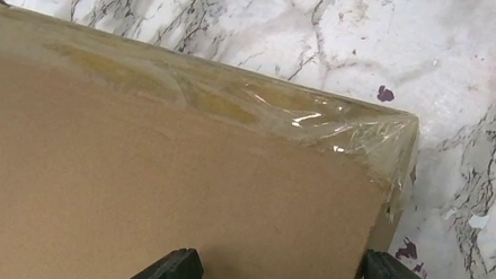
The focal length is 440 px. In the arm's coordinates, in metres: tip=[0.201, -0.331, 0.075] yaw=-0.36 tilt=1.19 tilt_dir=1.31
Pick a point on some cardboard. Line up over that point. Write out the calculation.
Cardboard: pixel (97, 153)
Where the gripper would land: (280, 262)
Gap right in the picture ≈ -0.074 m
Gap up in the picture ≈ 0.046 m
Picture right, in the arm's axes = (cos(yaw), sin(yaw)) = (cos(-0.36), sin(-0.36)) = (0.936, -0.352)
Picture up, in the arm's axes = (-sin(yaw), cos(yaw)) = (0.352, 0.936)
Move = gap right × picture right + gap up × picture up = -0.074 × (0.936, -0.352) + 0.046 × (0.352, 0.936) = (-0.053, 0.069) m
Goal = tip + move = (0.201, -0.331) + (-0.053, 0.069) = (0.148, -0.262) m
Length of the move = √((-0.053)² + 0.069²) = 0.087 m
Lined up to begin with (within 0.02 m)? 0.087 ≥ 0.02, so no
